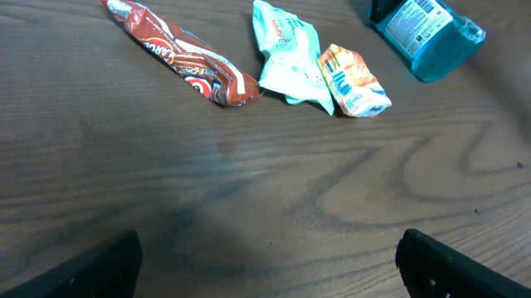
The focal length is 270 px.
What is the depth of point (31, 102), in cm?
19.2
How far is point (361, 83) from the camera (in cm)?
25.4
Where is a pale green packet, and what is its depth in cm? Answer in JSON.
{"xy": [286, 36], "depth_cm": 26.8}
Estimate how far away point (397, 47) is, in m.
0.355
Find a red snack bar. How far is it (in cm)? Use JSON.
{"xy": [227, 86], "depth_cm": 21.7}
